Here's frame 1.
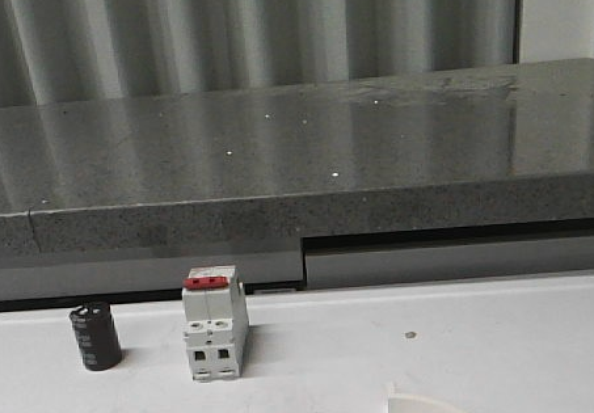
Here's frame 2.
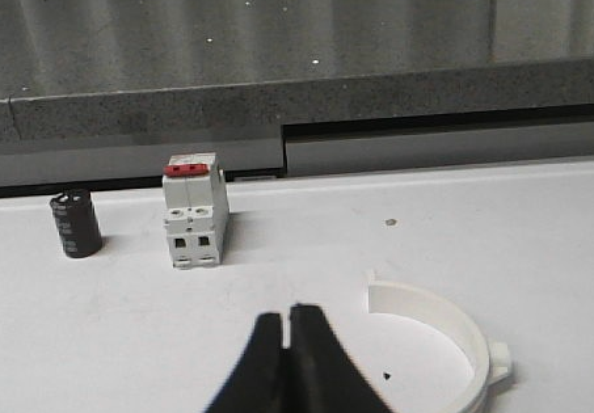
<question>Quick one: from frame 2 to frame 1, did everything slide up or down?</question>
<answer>down</answer>
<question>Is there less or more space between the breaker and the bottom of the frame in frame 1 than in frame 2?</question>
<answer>less</answer>
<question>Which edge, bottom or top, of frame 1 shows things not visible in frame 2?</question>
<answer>top</answer>
